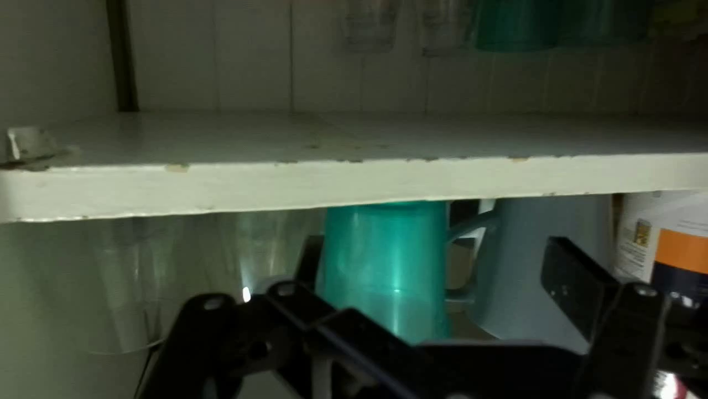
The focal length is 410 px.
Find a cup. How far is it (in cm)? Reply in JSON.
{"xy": [520, 22], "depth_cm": 43.4}
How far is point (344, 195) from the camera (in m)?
0.182
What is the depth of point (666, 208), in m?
0.328
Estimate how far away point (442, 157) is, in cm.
19.2
